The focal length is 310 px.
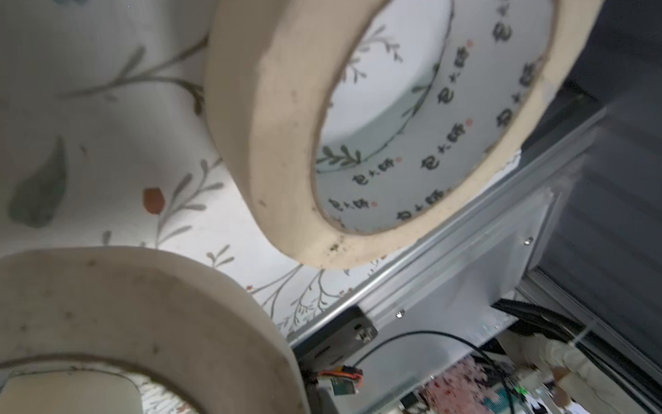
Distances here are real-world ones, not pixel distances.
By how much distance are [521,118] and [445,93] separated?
0.098 ft

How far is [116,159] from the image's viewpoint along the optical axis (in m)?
0.088

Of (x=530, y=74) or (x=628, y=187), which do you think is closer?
(x=530, y=74)

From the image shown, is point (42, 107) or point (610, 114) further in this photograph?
point (610, 114)

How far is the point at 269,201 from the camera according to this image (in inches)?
3.29

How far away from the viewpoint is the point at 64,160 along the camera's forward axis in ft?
0.261

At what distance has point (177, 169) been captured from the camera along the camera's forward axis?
0.101 m

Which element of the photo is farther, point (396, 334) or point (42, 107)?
point (396, 334)

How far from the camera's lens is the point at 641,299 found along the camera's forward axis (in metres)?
0.367

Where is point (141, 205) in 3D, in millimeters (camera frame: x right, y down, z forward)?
(-68, -1, 101)

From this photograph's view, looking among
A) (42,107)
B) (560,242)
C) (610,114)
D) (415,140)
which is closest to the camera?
(42,107)

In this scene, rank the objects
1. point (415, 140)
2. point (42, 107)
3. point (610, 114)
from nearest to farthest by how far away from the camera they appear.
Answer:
point (42, 107) < point (415, 140) < point (610, 114)

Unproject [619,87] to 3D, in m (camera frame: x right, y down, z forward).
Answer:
(0.188, -0.072, 0.250)

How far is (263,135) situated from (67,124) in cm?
5.7

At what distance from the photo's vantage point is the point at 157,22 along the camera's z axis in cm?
7.6

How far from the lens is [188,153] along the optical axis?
101 millimetres

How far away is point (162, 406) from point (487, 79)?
24.8 cm

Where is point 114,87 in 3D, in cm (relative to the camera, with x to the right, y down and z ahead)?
(-6.0, -3.1, 7.8)

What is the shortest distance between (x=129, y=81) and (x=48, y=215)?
48 mm

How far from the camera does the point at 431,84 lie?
148 millimetres

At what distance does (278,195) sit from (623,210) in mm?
345

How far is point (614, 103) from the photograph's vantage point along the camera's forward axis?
0.260 m

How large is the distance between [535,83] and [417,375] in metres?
0.554
